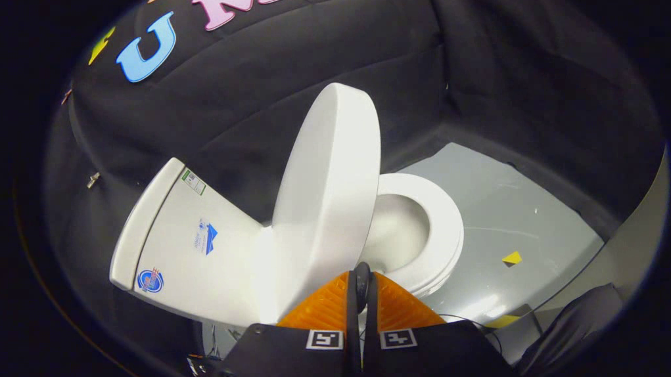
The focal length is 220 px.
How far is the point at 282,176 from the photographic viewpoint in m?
0.97

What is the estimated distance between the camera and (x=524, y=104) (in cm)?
53.6

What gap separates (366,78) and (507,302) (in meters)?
1.07

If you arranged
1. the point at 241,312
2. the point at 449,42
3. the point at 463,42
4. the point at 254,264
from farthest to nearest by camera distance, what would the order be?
the point at 449,42
the point at 463,42
the point at 254,264
the point at 241,312

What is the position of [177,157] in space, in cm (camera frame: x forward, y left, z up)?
(73.2, 69.0, 14.9)

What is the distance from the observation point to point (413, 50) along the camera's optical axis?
2.186ft

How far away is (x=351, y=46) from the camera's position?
61.9 cm

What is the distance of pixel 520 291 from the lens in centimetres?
43.3

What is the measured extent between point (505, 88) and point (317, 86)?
76.0 centimetres

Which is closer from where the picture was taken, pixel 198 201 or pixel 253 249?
pixel 198 201

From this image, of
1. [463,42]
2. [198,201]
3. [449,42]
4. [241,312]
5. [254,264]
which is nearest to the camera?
[241,312]

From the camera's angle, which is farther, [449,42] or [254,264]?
[449,42]

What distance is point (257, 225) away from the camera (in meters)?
0.57

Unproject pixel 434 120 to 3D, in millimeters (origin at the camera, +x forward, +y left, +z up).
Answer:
(962, -496, 401)

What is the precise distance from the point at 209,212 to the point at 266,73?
0.56 meters

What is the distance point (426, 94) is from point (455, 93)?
0.543ft

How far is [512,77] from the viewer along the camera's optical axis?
19.40 inches

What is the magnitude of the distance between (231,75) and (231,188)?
0.57 m

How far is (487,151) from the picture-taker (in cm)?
87.6

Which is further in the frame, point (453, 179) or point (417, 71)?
point (453, 179)

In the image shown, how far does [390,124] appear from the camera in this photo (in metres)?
0.92

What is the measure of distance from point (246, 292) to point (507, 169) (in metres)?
1.10

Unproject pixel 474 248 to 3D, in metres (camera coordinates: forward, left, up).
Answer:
(0.634, -0.498, -0.255)
